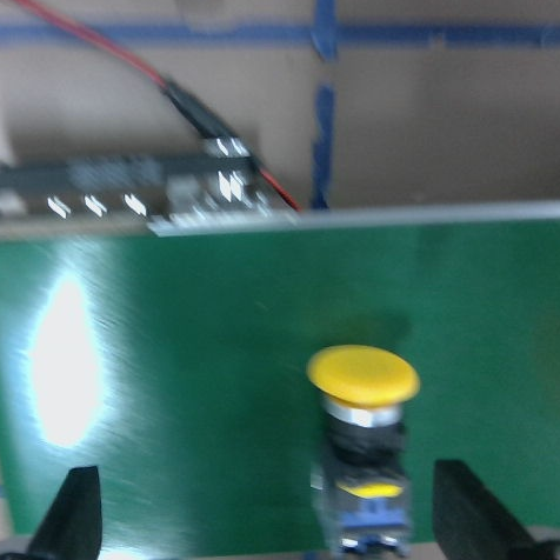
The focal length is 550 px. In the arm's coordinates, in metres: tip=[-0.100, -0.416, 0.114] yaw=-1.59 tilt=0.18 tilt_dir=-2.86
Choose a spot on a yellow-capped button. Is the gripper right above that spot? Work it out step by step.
Yellow-capped button: pixel (364, 377)
Going straight down, the gripper lands at: (241, 373)
Error right in the image ≈ 0.045 m
Error up in the image ≈ 0.006 m
Image right, in the arm's axes = (cos(yaw), sin(yaw)) = (cos(-1.59), sin(-1.59)) = (-0.019, -1.000)
Image up, in the arm's axes = (-sin(yaw), cos(yaw)) = (1.000, -0.019)
Move = error right × image right + error up × image up = 0.045 × (-0.019, -1.000) + 0.006 × (1.000, -0.019) = (0.005, -0.045) m
New position = tip + move = (-0.100, -0.416) + (0.005, -0.045) = (-0.095, -0.461) m
Distance to move = √(0.005² + (-0.045)²) = 0.045 m
Lined up (within 0.02 m)? 0.045 ≥ 0.02, so no
